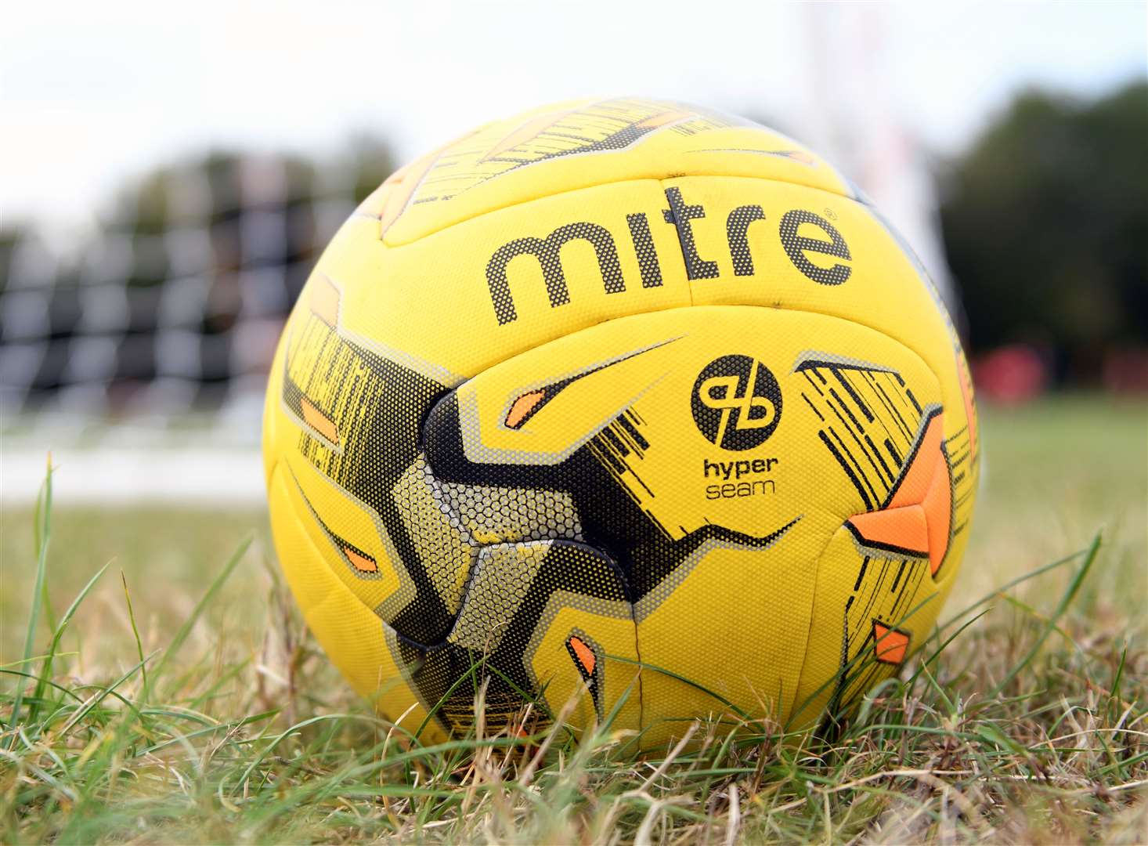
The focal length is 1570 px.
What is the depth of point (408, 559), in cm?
46.5
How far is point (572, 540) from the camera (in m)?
0.45
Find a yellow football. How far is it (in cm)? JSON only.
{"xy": [620, 432], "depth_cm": 44.9}
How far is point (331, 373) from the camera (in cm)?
48.4
